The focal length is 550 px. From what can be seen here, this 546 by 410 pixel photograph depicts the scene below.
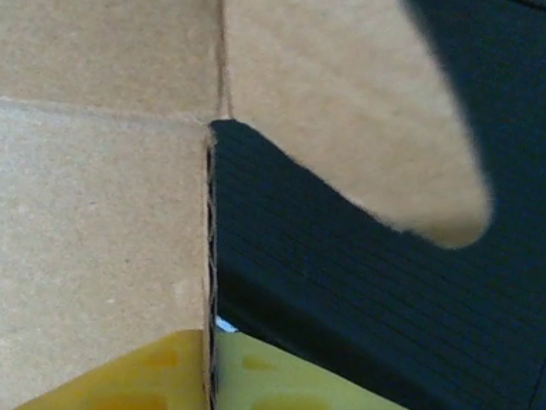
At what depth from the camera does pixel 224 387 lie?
7.4 cm

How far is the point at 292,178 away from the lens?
0.208m

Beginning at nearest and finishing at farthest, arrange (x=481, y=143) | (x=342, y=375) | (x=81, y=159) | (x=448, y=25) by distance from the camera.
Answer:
1. (x=81, y=159)
2. (x=342, y=375)
3. (x=481, y=143)
4. (x=448, y=25)

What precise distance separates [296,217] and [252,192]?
1.9cm

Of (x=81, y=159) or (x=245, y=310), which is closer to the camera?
(x=81, y=159)

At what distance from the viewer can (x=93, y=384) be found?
0.073 m

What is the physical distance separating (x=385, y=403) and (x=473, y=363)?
116 millimetres

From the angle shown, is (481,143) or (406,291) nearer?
(406,291)

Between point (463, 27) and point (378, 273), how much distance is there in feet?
0.423

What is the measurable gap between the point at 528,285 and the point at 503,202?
0.031 meters

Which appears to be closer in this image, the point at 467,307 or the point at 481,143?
the point at 467,307

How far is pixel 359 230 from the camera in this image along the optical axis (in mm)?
198

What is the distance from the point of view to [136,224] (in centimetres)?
8.7

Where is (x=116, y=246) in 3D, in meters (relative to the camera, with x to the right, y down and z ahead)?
(-0.027, 0.007, 0.091)

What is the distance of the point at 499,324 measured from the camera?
184 millimetres

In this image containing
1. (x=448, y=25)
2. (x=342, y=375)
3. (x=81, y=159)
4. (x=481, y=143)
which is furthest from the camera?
(x=448, y=25)

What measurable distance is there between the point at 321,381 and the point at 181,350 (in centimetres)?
2.2

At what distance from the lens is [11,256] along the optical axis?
0.325 ft

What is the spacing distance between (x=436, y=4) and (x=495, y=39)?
3.1 centimetres

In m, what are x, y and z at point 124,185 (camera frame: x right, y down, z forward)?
(-0.023, -0.003, 0.082)

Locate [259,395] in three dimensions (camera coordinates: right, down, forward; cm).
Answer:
(-0.2, 2.5, 7.4)

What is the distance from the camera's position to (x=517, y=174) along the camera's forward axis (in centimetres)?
21.2

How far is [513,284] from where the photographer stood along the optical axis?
0.190 m
